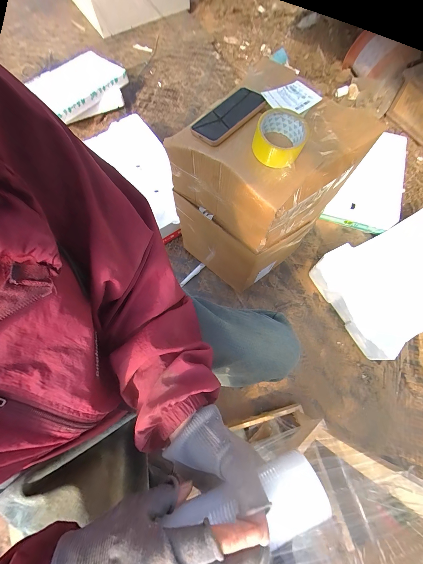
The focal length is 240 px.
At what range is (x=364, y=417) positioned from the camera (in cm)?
79.2

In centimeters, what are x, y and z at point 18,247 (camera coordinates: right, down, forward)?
(-11.9, -2.1, 14.7)

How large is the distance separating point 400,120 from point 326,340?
47.25 inches

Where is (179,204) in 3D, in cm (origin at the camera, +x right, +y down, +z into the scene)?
(-9.2, -22.1, 68.3)

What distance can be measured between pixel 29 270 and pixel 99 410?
160 millimetres

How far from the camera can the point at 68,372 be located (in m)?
0.210

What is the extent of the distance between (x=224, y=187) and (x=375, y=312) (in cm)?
87.0

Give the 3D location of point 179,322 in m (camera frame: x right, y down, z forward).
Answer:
(-0.045, 0.057, 0.338)

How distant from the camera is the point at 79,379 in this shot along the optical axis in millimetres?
216

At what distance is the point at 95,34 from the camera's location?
159.5 cm

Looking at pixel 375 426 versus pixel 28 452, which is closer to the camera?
pixel 28 452

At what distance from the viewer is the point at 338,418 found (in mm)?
788

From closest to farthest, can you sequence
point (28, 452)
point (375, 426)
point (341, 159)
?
point (28, 452)
point (341, 159)
point (375, 426)

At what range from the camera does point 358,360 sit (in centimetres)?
85.5

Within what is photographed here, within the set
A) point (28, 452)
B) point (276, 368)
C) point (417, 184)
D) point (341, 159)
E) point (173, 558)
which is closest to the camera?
point (173, 558)

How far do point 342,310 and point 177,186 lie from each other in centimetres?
69.0

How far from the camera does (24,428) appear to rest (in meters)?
0.194

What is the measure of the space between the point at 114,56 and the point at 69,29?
22.11 inches

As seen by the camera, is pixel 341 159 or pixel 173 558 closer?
pixel 173 558

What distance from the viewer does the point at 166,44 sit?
4.993 ft

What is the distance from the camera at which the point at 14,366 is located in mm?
183

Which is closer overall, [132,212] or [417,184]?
[132,212]

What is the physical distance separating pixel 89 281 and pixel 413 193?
149.9 cm
